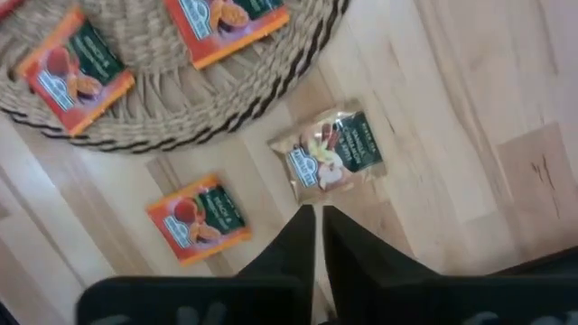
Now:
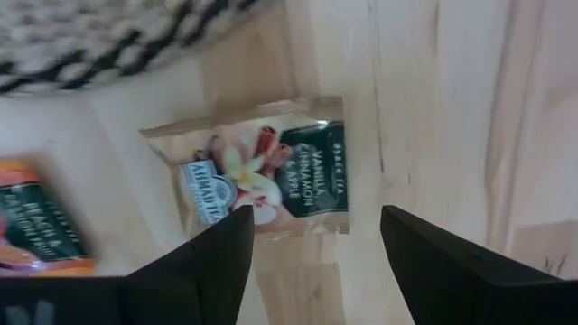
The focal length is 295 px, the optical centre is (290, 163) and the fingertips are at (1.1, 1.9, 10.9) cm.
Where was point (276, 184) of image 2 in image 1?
[337, 154]
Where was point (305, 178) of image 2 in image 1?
[352, 146]
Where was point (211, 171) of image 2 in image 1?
[302, 154]
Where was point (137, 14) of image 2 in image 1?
[258, 90]
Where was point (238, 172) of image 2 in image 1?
[316, 151]
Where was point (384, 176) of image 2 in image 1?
[396, 135]
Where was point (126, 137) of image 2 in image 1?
[257, 150]
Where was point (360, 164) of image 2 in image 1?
[380, 132]
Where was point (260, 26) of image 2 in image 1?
[309, 79]
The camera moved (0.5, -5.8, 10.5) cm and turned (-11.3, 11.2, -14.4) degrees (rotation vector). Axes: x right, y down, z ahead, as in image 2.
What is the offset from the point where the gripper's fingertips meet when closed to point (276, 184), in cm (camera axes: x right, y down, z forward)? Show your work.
Match in image 1: (337, 154)
Lens distortion: small
Without the rotation = (337, 154) rotated by (11.3, -11.2, 14.4) degrees = (288, 101)
Shift in y = 101 - 184 = -83 px
Pixels from centre = 101 - 163 = -62 px
Depth = (focal length * move down - pixels from centre * move ahead) / shift = (295 * (-5.8) - (-62) * 10.5) / (-83) = (-1711 - (-651)) / (-83) = -1060 / (-83) = 12.8 cm
Right of the camera = (x - centre x) * depth / focal length = (276 - 290) * 12.8 / 295 = -0.6 cm
Down from the camera = (y - centre y) * depth / focal length = (184 - 163) * 12.8 / 295 = 0.9 cm
Offset = (right, down, depth) - fingertips = (-0.6, 0.9, 12.8) - (1.1, 1.9, 10.9) = (-1.7, -1.0, 1.9) cm
Between the fingers? no
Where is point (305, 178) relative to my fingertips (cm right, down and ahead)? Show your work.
Match in image 1: (352, 146)
Lens distortion: small
Without the rotation = (352, 146) rotated by (11.3, -11.2, 14.4) degrees = (304, 97)
Shift in y = 97 - 178 = -81 px
Pixels from centre = 97 - 163 = -66 px
Depth = (focal length * move down - pixels from centre * move ahead) / shift = (295 * (-5.8) - (-66) * 10.5) / (-81) = (-1711 - (-693)) / (-81) = -1018 / (-81) = 12.6 cm
Right of the camera = (x - centre x) * depth / focal length = (305 - 290) * 12.6 / 295 = 0.6 cm
Down from the camera = (y - centre y) * depth / focal length = (178 - 163) * 12.6 / 295 = 0.6 cm
Offset = (right, down, depth) - fingertips = (0.6, 0.6, 12.6) - (1.1, 1.9, 10.9) = (-0.5, -1.3, 1.7) cm
Between the fingers? no
